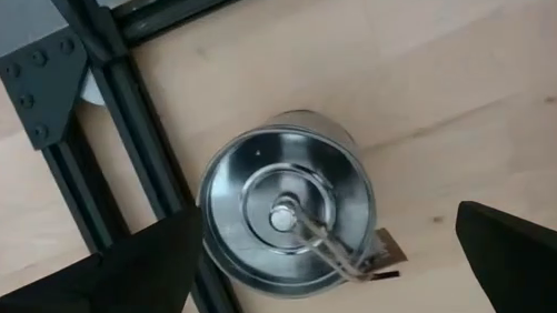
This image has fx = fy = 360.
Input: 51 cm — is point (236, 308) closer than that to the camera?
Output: Yes
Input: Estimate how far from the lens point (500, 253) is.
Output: 8.4 cm
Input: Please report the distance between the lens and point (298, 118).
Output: 19.9 cm
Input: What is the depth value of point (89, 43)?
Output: 19.9 cm
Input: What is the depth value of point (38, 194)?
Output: 24.8 cm
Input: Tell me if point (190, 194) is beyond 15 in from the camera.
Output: No
